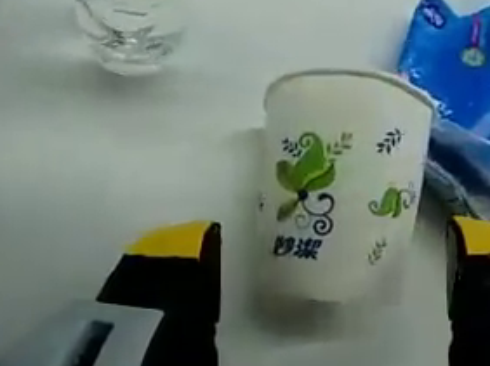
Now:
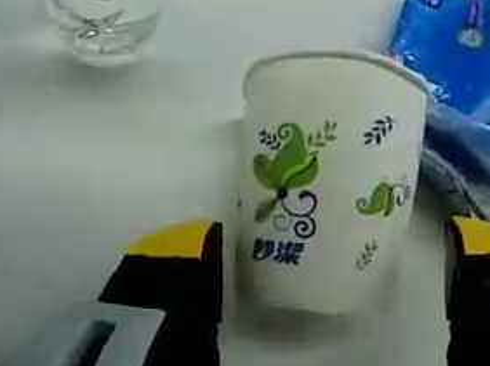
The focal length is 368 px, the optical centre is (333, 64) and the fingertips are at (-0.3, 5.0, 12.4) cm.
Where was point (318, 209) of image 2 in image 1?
[335, 210]
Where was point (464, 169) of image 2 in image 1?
[464, 179]
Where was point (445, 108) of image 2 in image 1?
[448, 123]
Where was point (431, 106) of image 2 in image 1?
[435, 121]
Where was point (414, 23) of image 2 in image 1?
[420, 42]
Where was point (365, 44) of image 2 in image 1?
[375, 61]
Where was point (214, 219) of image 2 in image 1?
[216, 220]
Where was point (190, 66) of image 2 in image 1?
[213, 78]
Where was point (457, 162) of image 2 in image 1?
[458, 173]
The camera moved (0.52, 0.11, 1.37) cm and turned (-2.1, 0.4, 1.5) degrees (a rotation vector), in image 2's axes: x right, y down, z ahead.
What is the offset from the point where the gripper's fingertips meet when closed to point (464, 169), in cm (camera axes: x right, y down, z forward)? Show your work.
In image 1: (464, 179)
Lens distortion: too large to triangulate
Estimated depth ≈ 17.1 cm
Right of the camera ≈ 6.6 cm
Down from the camera ≈ 5.2 cm
Offset = (right, down, depth) - fingertips = (6.6, 5.2, 17.1) - (-0.3, 5.0, 12.4) = (6.9, 0.2, 4.7) cm
If I closed now, would that point be between the fingertips? no
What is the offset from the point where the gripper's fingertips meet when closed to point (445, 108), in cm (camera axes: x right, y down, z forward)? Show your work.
In image 1: (448, 123)
Lens distortion: small
Corrected for the turn = (448, 123) rotated by (2.1, -0.4, -1.5) degrees = (446, 106)
Parallax in y = 106 - 108 = -2 px, too small to triangulate
Estimated depth ≈ 16.4 cm
Right of the camera ≈ 5.2 cm
Down from the camera ≈ 2.0 cm
Offset = (right, down, depth) - fingertips = (5.2, 2.0, 16.4) - (-0.3, 5.0, 12.4) = (5.5, -3.0, 4.0) cm
If I closed now, would that point be between the fingertips? no
